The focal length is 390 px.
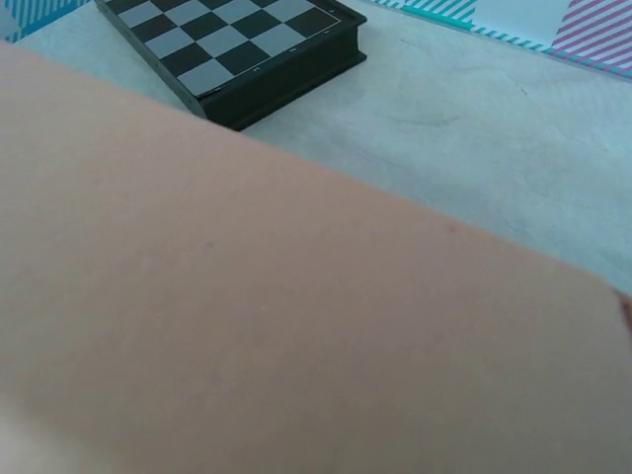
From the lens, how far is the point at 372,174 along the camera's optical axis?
12.49 inches

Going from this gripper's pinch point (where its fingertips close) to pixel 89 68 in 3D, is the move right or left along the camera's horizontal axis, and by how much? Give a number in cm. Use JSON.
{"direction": "left", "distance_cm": 26.3}

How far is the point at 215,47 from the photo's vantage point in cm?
37.1

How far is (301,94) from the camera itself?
0.378 metres

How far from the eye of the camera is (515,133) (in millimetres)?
324

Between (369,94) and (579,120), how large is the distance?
18.0 cm

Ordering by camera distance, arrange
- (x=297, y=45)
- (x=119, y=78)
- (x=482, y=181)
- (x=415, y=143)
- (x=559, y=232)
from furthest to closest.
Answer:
(x=119, y=78) → (x=297, y=45) → (x=415, y=143) → (x=482, y=181) → (x=559, y=232)

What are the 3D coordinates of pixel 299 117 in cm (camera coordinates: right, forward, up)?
(-1.1, 36.5, 11.4)

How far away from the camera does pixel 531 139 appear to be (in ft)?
1.045

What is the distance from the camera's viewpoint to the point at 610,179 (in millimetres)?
289

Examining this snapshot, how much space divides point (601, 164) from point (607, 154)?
0.013 m

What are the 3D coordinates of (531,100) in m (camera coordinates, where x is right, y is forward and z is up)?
(0.196, 0.343, 0.123)

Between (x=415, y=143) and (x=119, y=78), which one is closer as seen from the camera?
(x=415, y=143)

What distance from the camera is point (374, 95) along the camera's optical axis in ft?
1.213

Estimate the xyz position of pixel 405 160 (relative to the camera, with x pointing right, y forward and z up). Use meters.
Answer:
(0.078, 0.321, 0.065)

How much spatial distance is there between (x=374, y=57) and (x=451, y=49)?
0.078 m

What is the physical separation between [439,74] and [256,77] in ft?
0.584

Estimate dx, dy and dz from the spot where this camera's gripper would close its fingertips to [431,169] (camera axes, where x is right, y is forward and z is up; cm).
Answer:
(9.5, 22.0, 9.1)

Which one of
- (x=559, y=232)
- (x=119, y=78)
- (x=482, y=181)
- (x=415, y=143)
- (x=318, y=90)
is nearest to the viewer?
(x=559, y=232)

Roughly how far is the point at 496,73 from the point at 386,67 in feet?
0.341

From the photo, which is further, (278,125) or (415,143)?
(278,125)

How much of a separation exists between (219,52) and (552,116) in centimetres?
30.4

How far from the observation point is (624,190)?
28.3cm

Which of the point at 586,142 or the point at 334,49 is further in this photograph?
the point at 334,49

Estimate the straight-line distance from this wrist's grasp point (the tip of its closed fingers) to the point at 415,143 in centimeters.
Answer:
27.8

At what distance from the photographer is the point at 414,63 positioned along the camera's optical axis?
1.276 ft
